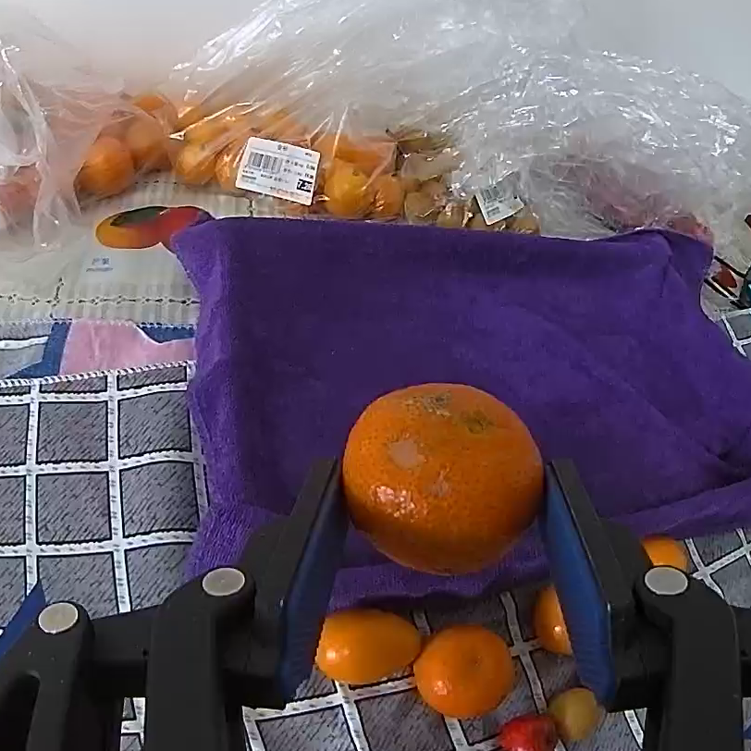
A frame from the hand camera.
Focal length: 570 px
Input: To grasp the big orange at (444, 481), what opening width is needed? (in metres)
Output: 0.039 metres.
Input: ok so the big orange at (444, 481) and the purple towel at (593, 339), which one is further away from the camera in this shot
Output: The purple towel.
